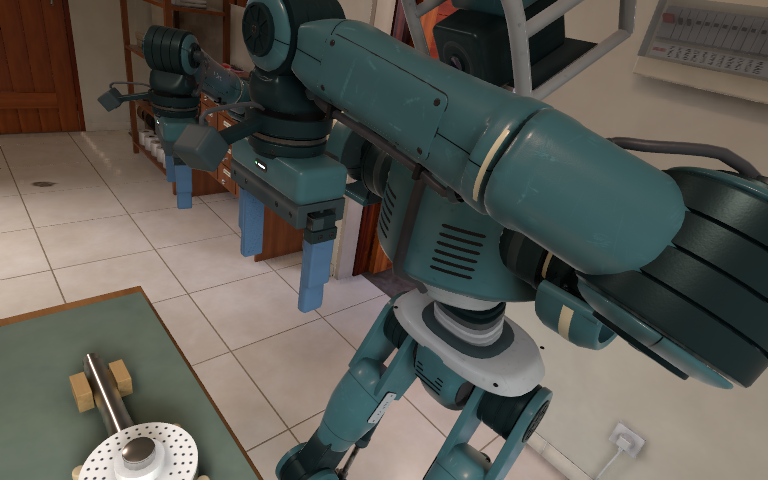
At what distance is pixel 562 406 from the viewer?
5.204 ft

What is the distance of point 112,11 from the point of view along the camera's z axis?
3.576m

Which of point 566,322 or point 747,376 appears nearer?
point 747,376

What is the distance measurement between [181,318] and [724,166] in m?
2.019

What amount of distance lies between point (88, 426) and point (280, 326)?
1549 millimetres

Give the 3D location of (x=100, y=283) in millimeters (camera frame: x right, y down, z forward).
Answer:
(-1327, 204, 2134)

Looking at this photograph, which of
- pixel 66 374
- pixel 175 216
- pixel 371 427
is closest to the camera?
pixel 66 374

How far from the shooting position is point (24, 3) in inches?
126.93

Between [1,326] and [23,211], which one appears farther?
[23,211]

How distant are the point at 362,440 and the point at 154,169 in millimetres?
3020

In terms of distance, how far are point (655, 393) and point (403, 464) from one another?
0.829 metres

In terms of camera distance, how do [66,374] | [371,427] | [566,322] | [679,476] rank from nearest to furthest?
[566,322]
[66,374]
[371,427]
[679,476]

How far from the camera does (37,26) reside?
10.908 feet

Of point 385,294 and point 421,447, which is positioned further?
point 385,294

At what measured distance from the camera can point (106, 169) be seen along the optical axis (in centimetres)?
323.6

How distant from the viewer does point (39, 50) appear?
3393 mm

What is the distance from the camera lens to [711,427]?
49.13 inches

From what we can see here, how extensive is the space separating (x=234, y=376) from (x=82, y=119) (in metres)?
3.150

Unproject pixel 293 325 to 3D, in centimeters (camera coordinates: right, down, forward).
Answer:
(-41.7, 39.4, 210.1)

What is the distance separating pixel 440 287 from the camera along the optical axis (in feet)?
1.963

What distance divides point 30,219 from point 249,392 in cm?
178.1

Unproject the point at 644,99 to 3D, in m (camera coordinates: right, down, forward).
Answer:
(0.692, -0.373, 1.211)

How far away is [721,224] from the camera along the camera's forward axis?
0.603 feet
